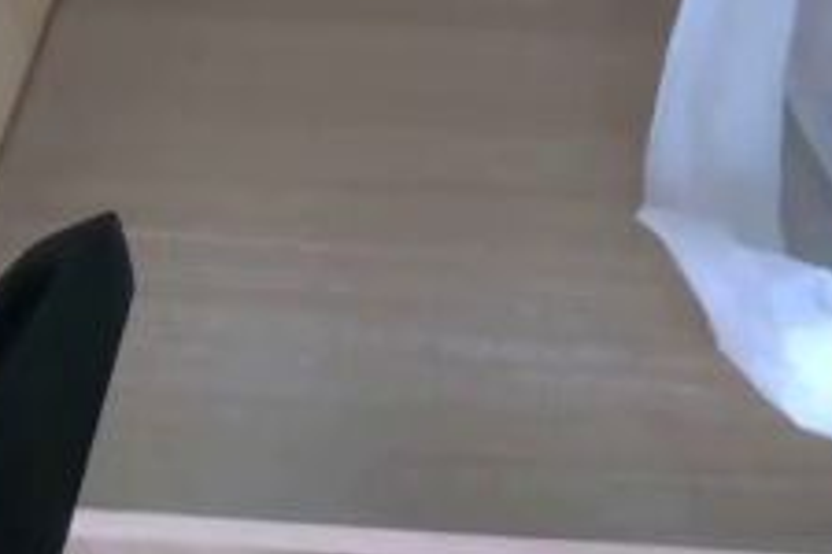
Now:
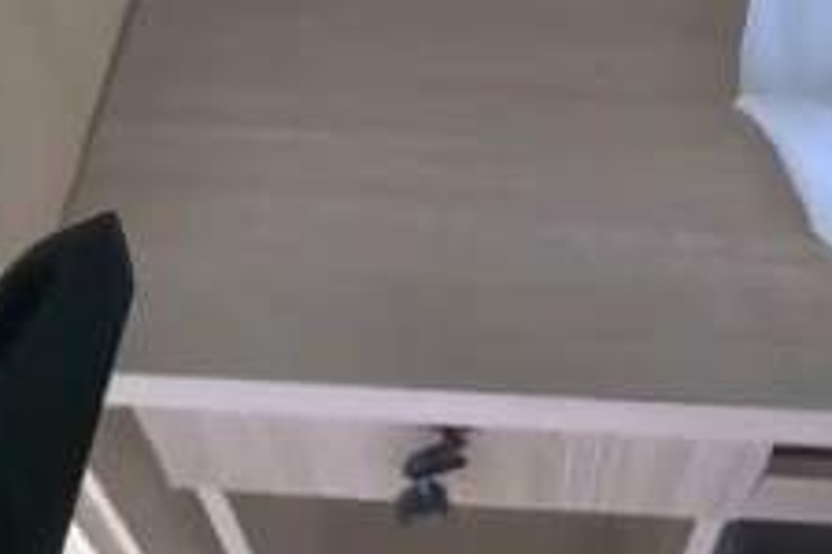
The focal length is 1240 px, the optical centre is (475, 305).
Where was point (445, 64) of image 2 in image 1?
[347, 156]
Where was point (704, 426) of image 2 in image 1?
out of view
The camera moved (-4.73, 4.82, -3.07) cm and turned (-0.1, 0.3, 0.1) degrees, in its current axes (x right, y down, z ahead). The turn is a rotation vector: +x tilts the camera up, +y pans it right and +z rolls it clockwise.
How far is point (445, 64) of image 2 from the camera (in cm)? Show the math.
Match in image 1: (347, 156)
Lens distortion: small
With the camera's turn undone = (347, 156) rotated by (0.1, -0.3, -0.1) degrees = (340, 154)
Shift in x = 340 − 445 = -105 px
Pixels from centre = 340 − 475 = -135 px
Depth = (focal length × move right − pixels from centre × move ahead) ÷ shift = (1240 × (-4.73) − (-135) × (-3.07)) ÷ (-105) = (-5865.2 − 414.45) ÷ (-105) = -6279.65 ÷ (-105) = 59.8 cm
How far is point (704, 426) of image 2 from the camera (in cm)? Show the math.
Match in image 1: out of view, so can't triangulate
Depth by eye ≈ 50.6 cm
